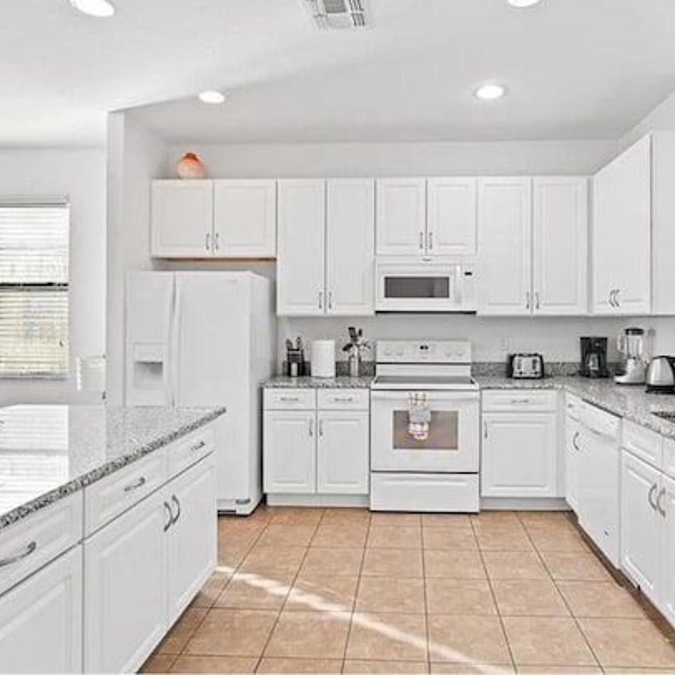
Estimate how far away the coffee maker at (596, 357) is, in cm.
433.6
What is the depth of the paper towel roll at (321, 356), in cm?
435.5
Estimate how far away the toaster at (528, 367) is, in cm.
434.4
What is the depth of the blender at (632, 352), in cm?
395.5
